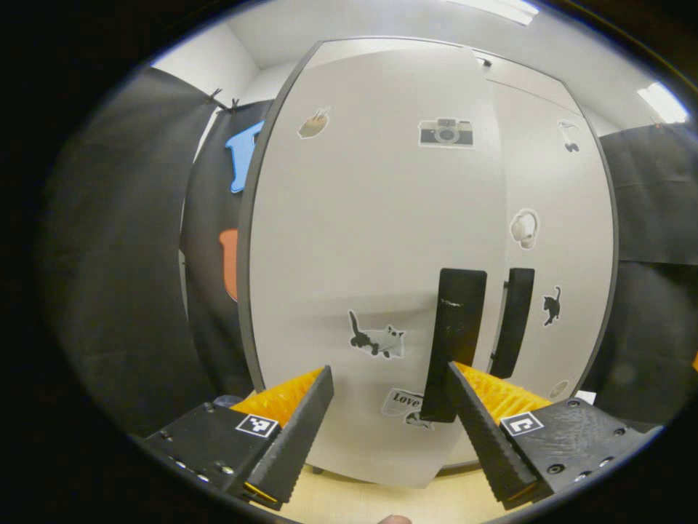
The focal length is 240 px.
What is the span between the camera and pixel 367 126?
7.48 inches

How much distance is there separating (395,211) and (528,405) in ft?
0.58

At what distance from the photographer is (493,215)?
15.7 centimetres

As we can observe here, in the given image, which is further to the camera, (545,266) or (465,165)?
(545,266)

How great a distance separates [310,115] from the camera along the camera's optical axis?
0.691 ft

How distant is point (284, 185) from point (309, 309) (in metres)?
0.14

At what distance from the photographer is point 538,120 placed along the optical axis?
18.1 centimetres

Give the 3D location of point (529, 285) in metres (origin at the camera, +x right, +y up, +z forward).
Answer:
(0.169, -0.026, 0.170)

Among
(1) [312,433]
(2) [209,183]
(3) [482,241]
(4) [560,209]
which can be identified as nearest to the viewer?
(1) [312,433]

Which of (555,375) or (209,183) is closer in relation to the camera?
(555,375)

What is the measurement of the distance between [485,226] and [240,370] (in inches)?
38.65

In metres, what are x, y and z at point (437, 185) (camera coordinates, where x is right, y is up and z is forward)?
(0.070, 0.072, 0.171)

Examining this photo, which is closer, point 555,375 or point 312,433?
point 312,433

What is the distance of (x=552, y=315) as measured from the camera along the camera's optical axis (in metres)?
0.19

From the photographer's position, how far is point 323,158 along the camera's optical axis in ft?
0.67

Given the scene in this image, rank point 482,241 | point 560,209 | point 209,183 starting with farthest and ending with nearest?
point 209,183 → point 560,209 → point 482,241

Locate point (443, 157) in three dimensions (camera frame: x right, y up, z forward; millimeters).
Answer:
(76, 103, 168)

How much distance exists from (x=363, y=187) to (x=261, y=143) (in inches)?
6.00

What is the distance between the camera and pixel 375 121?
0.615 ft

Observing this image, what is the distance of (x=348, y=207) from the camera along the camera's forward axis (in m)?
0.20

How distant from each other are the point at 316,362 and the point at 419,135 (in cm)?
26.2

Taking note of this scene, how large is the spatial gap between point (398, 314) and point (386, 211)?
0.320ft

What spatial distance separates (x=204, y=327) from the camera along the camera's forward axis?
72.3cm
